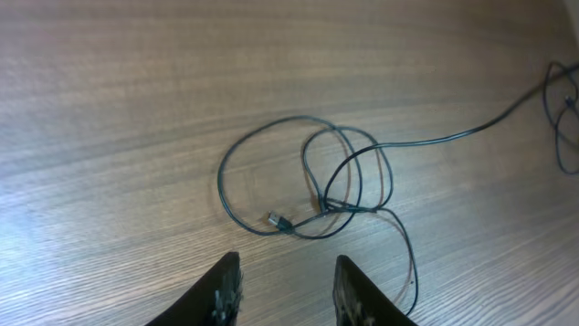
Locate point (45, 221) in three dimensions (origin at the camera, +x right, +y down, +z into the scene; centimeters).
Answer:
(-21.3, 5.1, 25.6)

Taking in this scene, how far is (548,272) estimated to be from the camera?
53.7cm

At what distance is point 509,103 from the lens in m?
0.576

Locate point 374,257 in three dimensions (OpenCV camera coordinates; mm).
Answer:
(112, 125, 388)

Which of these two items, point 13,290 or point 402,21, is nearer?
point 13,290

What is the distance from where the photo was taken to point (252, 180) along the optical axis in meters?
0.338

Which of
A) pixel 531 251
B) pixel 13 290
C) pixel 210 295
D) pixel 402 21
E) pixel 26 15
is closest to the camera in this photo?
pixel 210 295

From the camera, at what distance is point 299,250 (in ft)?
1.137

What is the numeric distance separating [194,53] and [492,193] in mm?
523

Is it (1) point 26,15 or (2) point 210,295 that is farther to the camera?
(1) point 26,15

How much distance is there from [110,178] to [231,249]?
138 mm

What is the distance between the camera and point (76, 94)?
0.923 feet

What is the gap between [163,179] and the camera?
300 mm

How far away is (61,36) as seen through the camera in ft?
0.933

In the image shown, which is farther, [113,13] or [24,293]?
[113,13]

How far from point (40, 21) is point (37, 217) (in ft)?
0.606

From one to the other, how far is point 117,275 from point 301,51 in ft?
1.086

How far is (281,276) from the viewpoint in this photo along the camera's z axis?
1.093 feet

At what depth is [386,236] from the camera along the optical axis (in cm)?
40.1

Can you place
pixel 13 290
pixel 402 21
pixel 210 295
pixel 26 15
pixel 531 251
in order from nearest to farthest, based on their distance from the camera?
pixel 210 295 < pixel 13 290 < pixel 26 15 < pixel 402 21 < pixel 531 251

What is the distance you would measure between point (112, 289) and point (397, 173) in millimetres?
370

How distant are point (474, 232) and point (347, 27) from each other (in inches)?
14.97

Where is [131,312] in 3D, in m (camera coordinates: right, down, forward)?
(-0.146, 0.138, 0.270)
